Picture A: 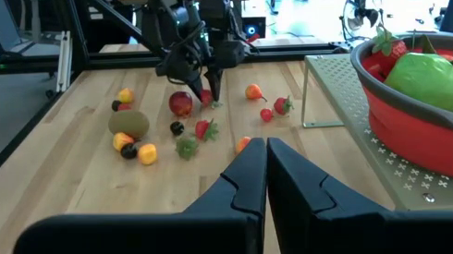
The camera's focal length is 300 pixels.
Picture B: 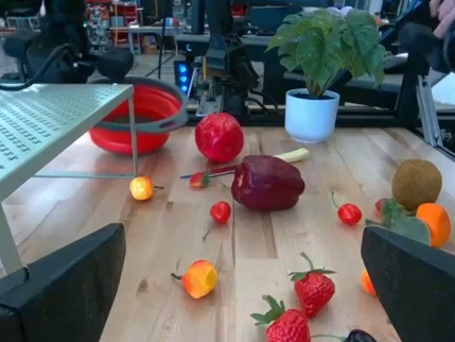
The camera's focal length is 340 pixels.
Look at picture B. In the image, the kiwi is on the right.
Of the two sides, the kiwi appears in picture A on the left.
